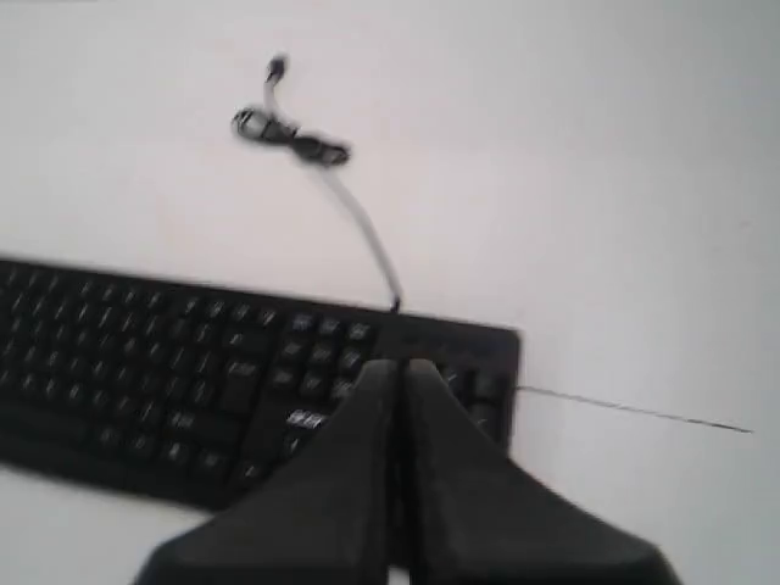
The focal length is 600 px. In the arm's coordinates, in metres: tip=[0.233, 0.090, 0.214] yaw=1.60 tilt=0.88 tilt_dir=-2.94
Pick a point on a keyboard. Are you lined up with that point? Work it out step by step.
Keyboard: at (168, 390)
Spot straight below the gripper: (467, 542)
Gap right in the image ~ -0.177 m
Gap up in the image ~ 0.084 m
Image right, in the arm's axes = (cos(yaw), sin(yaw)) = (cos(1.60), sin(1.60)) = (-0.029, 1.000)
Image up, in the arm's axes = (-sin(yaw), cos(yaw)) = (-1.000, -0.029)
Move = gap right * image right + gap up * image up = -0.177 * (-0.029, 1.000) + 0.084 * (-1.000, -0.029) = (-0.079, -0.179) m
New position = tip + move = (0.233, 0.090) + (-0.079, -0.179) = (0.154, -0.089) m
Length of the move = sqrt((-0.079)**2 + (-0.179)**2) = 0.196 m
Lined up (within 0.02 m)? 0.196 >= 0.02, so no
